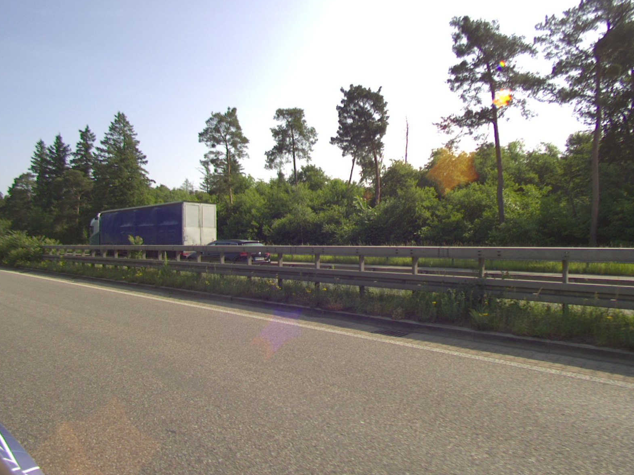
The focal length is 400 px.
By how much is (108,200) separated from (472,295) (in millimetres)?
84910

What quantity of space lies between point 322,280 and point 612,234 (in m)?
26.7

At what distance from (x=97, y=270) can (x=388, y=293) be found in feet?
44.8

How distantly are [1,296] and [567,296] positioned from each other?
14089 millimetres

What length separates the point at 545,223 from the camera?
3008 cm

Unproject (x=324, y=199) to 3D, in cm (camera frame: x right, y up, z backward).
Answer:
(96, 452, -4921)

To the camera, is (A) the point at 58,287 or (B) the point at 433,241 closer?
(A) the point at 58,287

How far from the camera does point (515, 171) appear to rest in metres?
48.0

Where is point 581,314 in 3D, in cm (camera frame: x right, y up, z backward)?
(367, -104, -560)

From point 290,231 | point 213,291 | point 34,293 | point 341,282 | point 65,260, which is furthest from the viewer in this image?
point 290,231

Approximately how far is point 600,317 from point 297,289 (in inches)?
222

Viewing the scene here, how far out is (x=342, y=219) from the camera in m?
42.7

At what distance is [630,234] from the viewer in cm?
2620

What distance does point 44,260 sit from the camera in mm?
23154

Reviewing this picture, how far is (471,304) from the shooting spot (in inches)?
258

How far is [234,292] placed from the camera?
9.96 m

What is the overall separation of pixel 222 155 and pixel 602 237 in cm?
4557

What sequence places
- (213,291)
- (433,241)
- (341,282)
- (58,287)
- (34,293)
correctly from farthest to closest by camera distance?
(433,241)
(58,287)
(34,293)
(213,291)
(341,282)

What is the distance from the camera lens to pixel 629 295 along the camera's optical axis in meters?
5.59

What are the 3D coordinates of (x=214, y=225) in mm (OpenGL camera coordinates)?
(-6429, 768, -25137)

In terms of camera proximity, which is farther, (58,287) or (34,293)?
(58,287)

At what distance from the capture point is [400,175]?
48.2 meters

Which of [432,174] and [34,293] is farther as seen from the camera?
[432,174]
